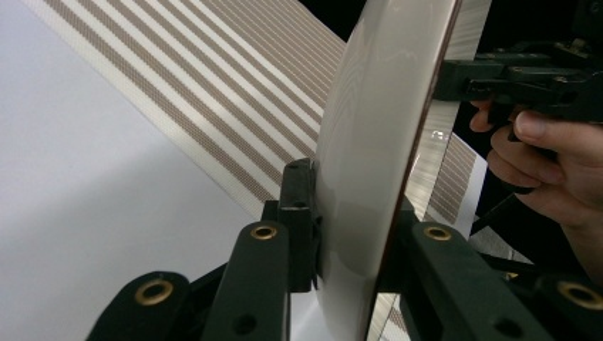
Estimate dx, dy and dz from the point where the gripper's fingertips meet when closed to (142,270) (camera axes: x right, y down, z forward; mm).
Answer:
(-104, 52, 69)

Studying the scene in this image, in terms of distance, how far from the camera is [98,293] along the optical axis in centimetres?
16.8

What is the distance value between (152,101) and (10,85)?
0.284ft

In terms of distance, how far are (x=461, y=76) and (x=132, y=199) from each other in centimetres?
21.8

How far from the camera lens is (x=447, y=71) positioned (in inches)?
7.03

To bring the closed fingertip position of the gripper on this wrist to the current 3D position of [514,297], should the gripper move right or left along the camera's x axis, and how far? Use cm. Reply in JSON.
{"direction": "right", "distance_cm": 2.7}

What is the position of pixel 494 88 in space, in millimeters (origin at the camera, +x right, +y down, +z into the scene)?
(114, -49, 181)

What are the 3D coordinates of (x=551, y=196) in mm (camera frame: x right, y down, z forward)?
(196, 20, 241)

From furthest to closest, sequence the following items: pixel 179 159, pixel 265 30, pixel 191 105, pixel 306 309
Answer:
pixel 265 30, pixel 191 105, pixel 179 159, pixel 306 309

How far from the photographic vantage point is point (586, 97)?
174mm

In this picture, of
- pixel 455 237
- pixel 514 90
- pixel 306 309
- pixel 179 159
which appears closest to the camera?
pixel 455 237

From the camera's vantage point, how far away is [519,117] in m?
0.19

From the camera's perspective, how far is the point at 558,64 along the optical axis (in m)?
0.20

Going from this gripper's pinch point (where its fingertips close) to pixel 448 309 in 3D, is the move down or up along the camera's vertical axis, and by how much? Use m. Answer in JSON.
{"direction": "down", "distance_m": 0.017}

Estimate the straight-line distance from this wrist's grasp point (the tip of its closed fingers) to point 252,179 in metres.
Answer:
0.14

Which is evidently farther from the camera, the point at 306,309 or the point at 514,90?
the point at 306,309

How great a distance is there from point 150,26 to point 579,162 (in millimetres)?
361

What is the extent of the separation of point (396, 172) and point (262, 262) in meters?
0.03

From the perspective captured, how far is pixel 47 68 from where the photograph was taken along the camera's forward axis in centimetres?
22.4

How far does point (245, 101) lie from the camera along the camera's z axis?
0.947 feet

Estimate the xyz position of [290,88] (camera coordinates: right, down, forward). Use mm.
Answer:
(-12, -86, 325)

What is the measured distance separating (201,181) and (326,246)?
17.1 centimetres

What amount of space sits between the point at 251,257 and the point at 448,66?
0.17 metres

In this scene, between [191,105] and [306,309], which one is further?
[191,105]

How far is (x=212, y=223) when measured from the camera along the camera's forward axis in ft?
0.71

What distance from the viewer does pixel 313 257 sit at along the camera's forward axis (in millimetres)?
81

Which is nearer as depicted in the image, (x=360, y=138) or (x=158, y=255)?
(x=360, y=138)
